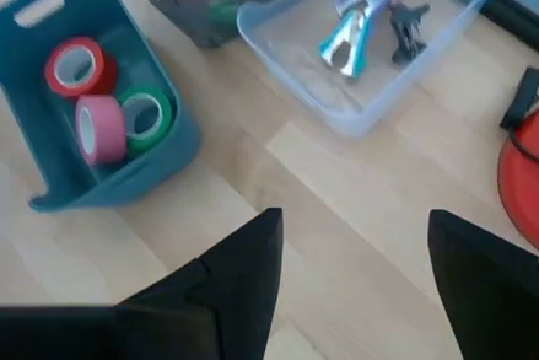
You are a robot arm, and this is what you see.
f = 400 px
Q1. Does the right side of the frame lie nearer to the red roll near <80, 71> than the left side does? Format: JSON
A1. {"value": "no"}

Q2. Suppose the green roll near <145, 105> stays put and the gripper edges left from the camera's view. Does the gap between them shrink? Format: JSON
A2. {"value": "yes"}

